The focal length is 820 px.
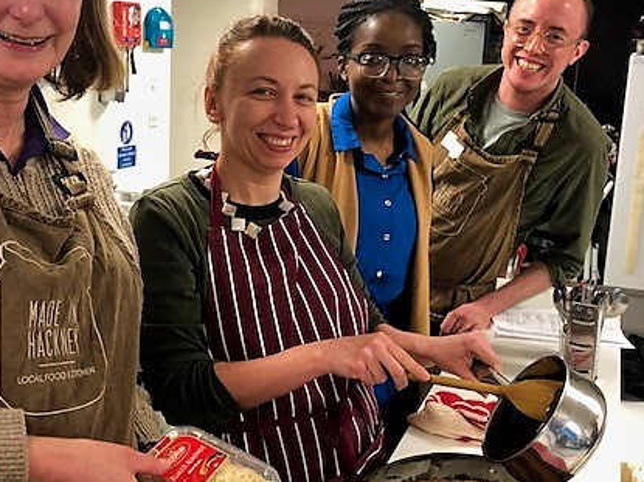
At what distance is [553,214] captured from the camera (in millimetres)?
2228

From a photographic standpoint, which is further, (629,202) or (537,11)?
(629,202)

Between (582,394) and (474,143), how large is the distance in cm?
123

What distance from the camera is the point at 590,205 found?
2.19 metres

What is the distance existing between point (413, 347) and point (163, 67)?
11.7 ft

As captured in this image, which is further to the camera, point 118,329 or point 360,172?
point 360,172

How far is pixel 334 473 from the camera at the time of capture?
1.26 meters

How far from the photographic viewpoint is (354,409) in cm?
131

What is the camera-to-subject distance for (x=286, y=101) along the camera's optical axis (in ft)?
4.23

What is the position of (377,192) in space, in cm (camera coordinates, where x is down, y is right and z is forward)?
(-10, 12, 171)

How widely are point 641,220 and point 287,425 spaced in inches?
135

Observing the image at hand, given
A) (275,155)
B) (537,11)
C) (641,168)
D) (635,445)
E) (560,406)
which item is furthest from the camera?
(641,168)

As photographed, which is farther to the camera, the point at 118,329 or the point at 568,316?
the point at 568,316

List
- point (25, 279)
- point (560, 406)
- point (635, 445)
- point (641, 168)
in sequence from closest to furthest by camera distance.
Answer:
point (25, 279), point (560, 406), point (635, 445), point (641, 168)

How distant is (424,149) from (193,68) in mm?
4606

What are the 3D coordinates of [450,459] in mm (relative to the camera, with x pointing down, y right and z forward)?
(300, 176, 1137)

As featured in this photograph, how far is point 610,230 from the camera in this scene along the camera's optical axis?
4278mm

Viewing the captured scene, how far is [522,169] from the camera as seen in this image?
2.16 metres

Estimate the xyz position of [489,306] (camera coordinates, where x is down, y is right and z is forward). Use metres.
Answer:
(0.16, 0.42, 2.06)

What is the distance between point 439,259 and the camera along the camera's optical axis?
2.24 m

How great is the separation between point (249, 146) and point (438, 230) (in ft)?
3.49

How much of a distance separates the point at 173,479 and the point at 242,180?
51 cm

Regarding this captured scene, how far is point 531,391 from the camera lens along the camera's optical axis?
1152mm
